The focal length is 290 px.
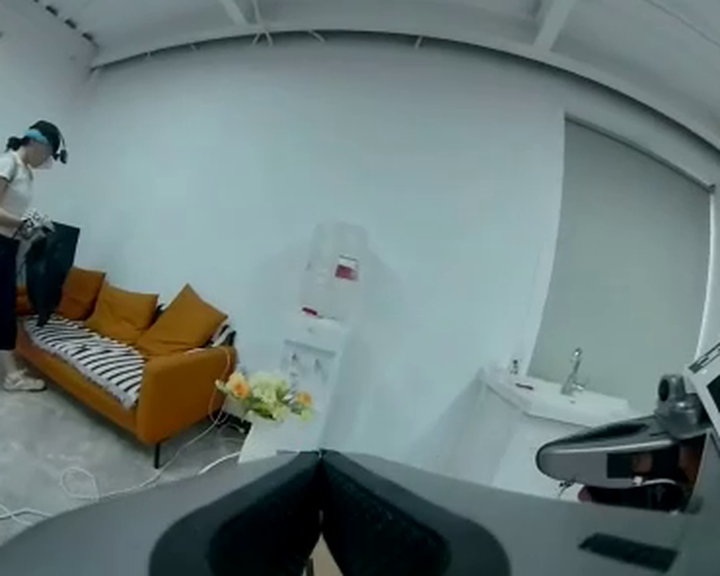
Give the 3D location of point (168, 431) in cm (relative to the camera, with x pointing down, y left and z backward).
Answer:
(66.8, 88.0, -110.3)

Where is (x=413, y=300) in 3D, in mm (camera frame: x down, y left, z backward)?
(67, -288, -1580)

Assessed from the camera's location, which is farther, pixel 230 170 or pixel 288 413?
pixel 230 170

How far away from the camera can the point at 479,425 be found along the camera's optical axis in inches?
52.96

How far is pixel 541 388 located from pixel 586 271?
30.37 inches

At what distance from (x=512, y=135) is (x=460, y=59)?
619mm

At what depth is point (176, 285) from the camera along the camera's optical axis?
172.5cm

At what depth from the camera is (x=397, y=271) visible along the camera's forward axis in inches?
62.85

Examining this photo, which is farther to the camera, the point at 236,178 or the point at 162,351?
the point at 236,178

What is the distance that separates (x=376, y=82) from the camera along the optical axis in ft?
5.480

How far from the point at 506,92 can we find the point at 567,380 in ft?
5.635

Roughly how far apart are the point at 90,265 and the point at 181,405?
1672 millimetres

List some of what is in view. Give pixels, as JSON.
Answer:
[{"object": "sofa", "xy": [146, 357]}]

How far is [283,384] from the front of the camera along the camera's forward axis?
2.047 ft

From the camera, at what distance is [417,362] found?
155.9 cm

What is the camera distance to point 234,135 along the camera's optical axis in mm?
1741

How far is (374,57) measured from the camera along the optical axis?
1.683m

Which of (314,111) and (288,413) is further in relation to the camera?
(314,111)
